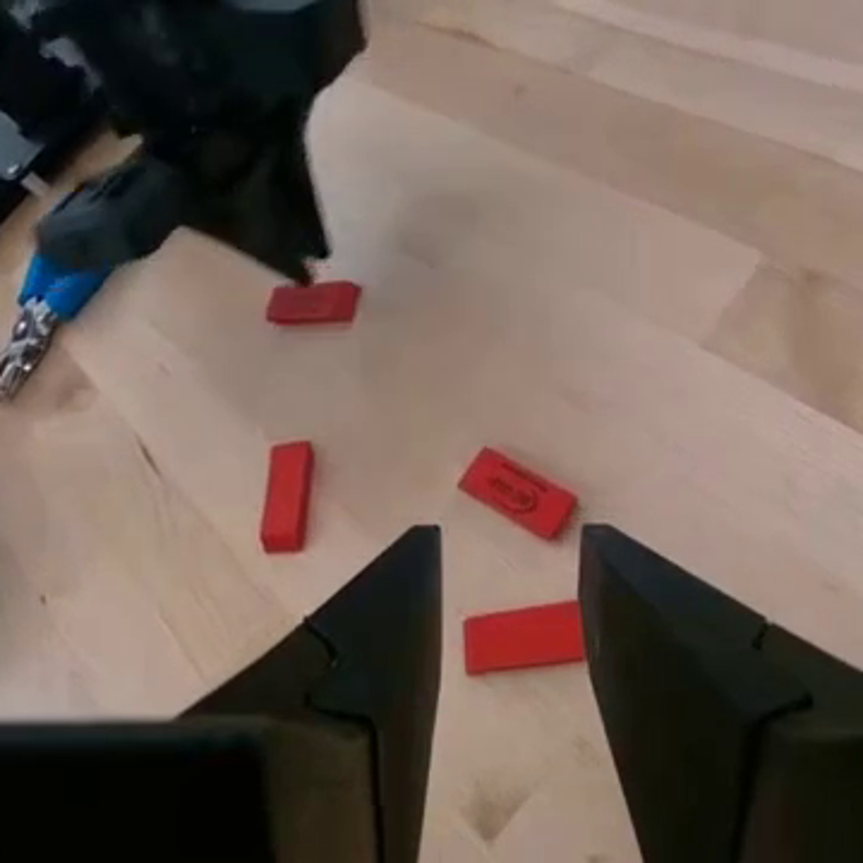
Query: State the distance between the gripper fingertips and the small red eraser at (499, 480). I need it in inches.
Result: 7.9
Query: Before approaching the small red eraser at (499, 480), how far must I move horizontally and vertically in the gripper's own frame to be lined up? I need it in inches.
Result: 0.4 right, 2.8 down
